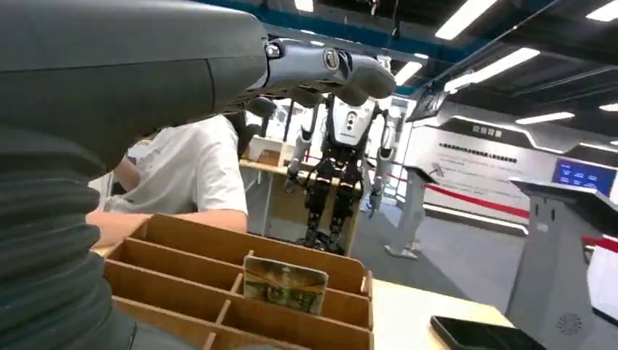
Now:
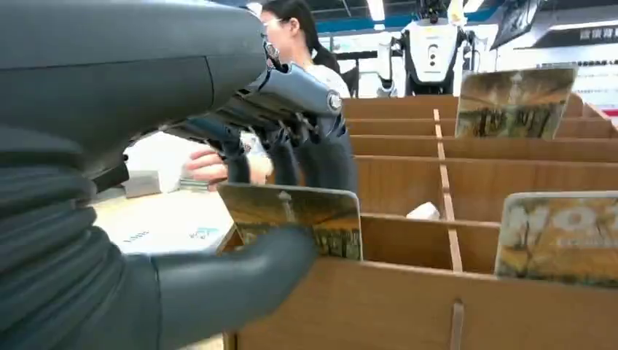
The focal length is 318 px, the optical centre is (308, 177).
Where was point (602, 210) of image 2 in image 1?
out of view
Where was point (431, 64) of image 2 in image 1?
[348, 128]
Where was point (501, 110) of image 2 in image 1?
[277, 287]
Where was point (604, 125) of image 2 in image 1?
[364, 305]
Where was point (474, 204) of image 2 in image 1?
out of view
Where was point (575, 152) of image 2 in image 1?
[329, 332]
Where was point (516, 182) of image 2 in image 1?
out of view
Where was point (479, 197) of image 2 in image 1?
out of view
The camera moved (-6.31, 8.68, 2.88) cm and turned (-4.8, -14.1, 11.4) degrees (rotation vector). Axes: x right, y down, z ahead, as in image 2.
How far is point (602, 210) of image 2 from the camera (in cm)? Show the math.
Match in image 1: out of view, so can't triangulate
Estimated depth ~ 8.4 cm
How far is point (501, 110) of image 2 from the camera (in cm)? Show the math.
Match in image 1: (277, 287)
Lens distortion: small
With the camera's turn undone = (277, 287) rotated by (4.8, 14.1, -11.4) degrees = (375, 255)
Shift in y = 255 - 110 = 145 px
Pixels from centre = 255 - 177 = 78 px
Depth = (focal length * move down - pixels from centre * move ahead) / shift = (318 * 8.68 - 78 * 2.88) / 145 = (2760.24 - 224.64) / 145 = 2535.6 / 145 = 17.5 cm
